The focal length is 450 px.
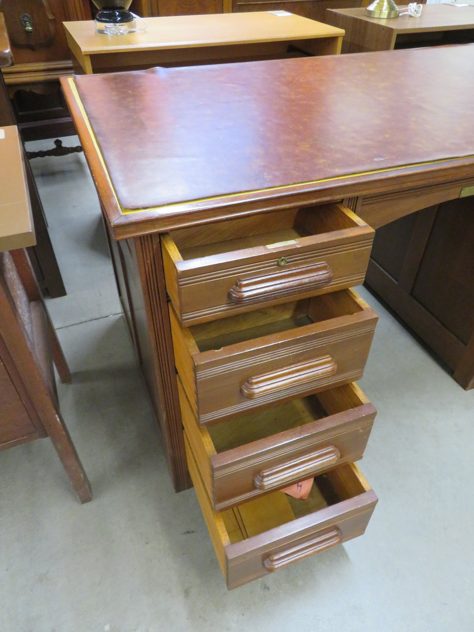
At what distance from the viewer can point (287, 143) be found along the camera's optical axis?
2.78ft

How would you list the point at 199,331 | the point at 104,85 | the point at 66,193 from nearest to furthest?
1. the point at 199,331
2. the point at 104,85
3. the point at 66,193

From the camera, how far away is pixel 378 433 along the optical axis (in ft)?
4.25

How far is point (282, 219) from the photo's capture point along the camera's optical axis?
909 millimetres

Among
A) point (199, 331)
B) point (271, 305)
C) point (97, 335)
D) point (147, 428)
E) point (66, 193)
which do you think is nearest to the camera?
point (271, 305)

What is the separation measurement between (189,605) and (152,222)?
0.81 meters

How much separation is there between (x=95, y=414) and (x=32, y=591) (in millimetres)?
475

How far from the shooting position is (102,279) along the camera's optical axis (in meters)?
1.87

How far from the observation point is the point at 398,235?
5.12 ft

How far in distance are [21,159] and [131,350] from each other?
82 cm

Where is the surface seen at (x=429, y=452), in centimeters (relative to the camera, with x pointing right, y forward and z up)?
(54, 125, -38)

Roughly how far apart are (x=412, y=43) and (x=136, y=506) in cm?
258

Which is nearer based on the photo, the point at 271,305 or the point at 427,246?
the point at 271,305

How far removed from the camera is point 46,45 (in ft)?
8.20

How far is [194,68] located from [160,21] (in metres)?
0.83

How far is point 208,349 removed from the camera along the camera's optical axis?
894 mm

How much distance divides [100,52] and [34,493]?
136cm

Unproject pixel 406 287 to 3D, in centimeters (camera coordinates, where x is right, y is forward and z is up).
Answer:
(60, 159, 10)

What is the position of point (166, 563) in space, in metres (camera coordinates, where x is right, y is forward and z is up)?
(-0.16, 1.02, -0.57)

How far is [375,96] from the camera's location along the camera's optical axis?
3.55 ft

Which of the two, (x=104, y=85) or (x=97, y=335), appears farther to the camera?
(x=97, y=335)

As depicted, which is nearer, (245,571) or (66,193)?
(245,571)

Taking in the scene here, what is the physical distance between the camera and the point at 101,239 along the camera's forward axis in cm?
212
